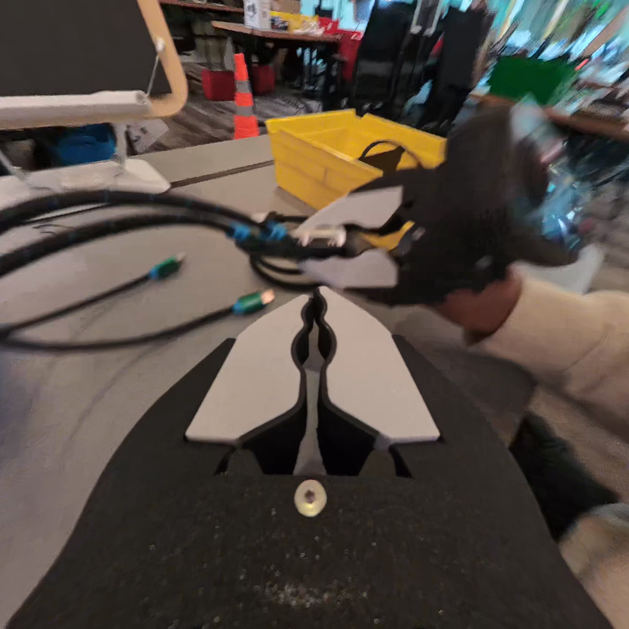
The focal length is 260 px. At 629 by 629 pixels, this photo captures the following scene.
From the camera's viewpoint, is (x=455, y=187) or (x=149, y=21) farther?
(x=149, y=21)

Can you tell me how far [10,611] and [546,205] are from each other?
30.5cm

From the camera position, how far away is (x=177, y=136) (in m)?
2.48

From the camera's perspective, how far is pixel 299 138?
0.39 meters

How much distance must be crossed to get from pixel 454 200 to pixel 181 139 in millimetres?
3093

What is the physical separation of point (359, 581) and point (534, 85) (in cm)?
175.0

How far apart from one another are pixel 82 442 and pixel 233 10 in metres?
4.80

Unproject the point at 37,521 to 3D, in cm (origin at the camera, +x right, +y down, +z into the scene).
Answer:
(-17.0, 12.7, 16.2)

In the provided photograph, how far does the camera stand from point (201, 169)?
51.6 centimetres

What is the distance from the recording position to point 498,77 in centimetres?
118.8

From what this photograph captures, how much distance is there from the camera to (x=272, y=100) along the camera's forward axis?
3.80m

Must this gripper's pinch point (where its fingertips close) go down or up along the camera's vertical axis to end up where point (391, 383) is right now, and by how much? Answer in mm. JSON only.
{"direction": "down", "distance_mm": 30}

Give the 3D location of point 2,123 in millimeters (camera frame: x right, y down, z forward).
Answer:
(-338, -207, 285)

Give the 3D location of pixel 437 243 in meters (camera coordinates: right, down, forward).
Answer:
(0.077, -0.044, 0.166)

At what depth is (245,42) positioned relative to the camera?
2171mm

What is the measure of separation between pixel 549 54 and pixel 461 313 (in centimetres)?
653.1

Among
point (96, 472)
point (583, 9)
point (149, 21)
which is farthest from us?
point (583, 9)

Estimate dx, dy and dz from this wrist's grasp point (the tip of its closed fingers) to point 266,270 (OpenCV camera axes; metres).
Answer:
(-0.059, -0.046, 0.192)

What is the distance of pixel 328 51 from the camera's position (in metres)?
2.62

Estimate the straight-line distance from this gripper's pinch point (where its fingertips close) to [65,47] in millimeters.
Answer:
431

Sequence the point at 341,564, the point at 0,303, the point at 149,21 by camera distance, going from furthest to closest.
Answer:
the point at 149,21
the point at 0,303
the point at 341,564

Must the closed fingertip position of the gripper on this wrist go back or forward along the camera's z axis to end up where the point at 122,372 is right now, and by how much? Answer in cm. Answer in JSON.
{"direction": "forward", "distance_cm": 8.6}

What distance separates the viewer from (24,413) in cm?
20.1

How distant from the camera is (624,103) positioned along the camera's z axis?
99.6 centimetres

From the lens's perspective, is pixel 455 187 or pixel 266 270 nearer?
pixel 455 187

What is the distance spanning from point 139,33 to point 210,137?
106.58 inches

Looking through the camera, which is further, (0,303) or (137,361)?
(0,303)
